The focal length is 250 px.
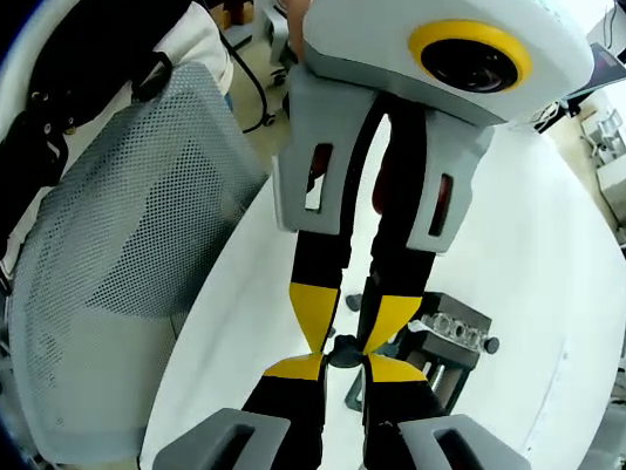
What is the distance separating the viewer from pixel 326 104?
77 millimetres

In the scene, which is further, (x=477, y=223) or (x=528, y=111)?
(x=477, y=223)

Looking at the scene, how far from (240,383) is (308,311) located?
174 millimetres

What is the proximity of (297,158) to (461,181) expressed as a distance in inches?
2.60

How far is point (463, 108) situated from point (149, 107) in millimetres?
205

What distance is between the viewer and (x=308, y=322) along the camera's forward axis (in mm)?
106

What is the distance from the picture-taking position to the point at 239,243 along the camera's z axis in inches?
9.77

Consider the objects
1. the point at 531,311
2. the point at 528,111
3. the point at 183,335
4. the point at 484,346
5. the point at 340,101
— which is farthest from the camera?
the point at 531,311

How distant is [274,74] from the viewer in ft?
3.717

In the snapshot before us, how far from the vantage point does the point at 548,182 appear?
0.340 metres

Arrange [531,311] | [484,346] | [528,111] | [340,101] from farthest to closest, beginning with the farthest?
[531,311]
[484,346]
[340,101]
[528,111]

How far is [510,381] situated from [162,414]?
0.461 m

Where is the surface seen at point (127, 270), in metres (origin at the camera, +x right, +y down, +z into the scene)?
(-0.183, 0.033, 0.191)

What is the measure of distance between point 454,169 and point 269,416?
0.107 metres

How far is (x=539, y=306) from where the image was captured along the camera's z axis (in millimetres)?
262

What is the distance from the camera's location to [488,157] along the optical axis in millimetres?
324

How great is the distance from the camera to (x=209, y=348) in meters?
0.217

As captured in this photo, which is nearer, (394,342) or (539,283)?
(394,342)

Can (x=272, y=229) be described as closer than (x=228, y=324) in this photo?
No

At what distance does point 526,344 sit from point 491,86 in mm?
402

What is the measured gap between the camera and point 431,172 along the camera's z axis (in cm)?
8.6

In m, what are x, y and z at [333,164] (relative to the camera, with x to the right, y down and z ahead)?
(0.007, -0.025, 0.086)

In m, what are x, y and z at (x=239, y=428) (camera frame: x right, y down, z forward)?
(-0.021, 0.050, 0.048)
